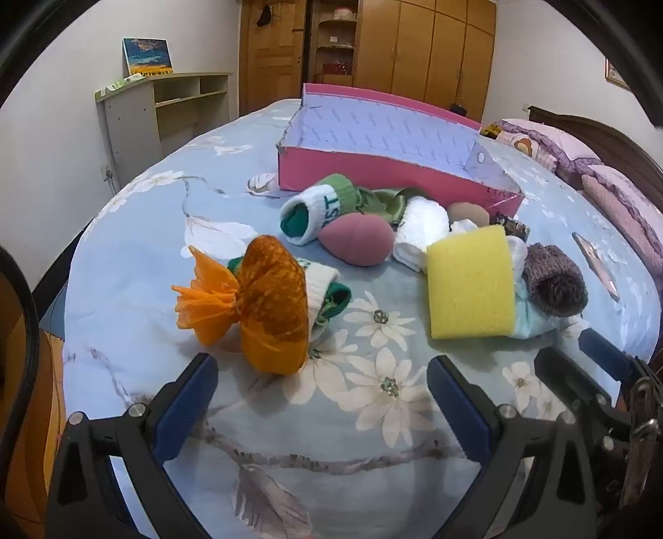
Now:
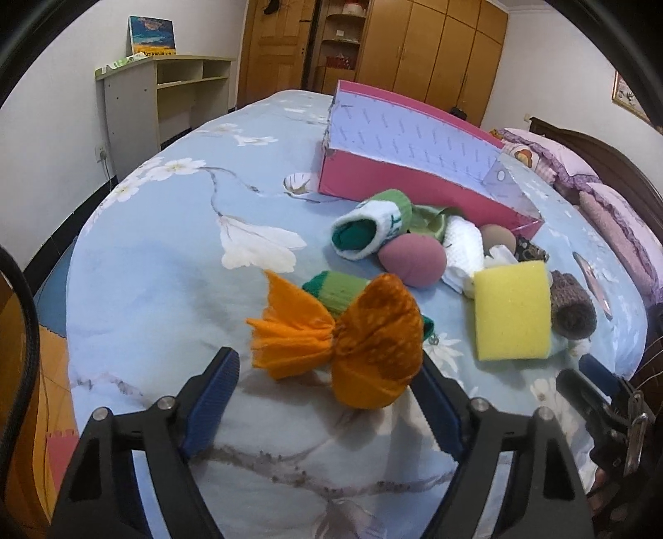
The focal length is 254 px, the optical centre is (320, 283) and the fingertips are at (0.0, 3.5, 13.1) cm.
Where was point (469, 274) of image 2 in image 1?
[422, 249]
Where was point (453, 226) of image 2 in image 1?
[412, 206]
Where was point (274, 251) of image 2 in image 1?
[228, 242]
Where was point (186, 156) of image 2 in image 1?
[169, 168]
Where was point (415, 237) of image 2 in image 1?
[358, 216]
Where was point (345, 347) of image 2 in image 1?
[239, 306]
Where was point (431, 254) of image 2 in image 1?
[373, 230]
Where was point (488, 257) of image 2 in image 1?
[450, 232]
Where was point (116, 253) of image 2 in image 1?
[104, 253]
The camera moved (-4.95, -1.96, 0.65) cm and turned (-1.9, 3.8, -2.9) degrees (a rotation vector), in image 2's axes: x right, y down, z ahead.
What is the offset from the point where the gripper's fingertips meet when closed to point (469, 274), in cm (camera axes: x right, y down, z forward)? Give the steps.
Same point in image 1: (422, 249)
Lens distortion: too large to triangulate
Estimated depth ~ 16.8 cm
Right of the camera ~ 11.2 cm
Down from the camera ~ -0.7 cm
Offset = (right, down, depth) - fingertips = (11.2, -0.7, 16.8) - (0.0, 3.5, 13.1) = (11.2, -4.2, 3.7) cm
If I closed now, would that point be between the fingertips? no
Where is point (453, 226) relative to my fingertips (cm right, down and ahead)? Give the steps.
Same point in image 1: (412, 206)
Lens distortion: too large to triangulate
Estimated depth ~ 20.2 cm
Right of the camera ~ 12.0 cm
Down from the camera ~ -5.1 cm
Offset = (right, down, depth) - fingertips = (12.0, -5.1, 20.2) - (0.0, 3.5, 13.1) = (12.0, -8.6, 7.1) cm
If I closed now, would that point be between the fingertips? no
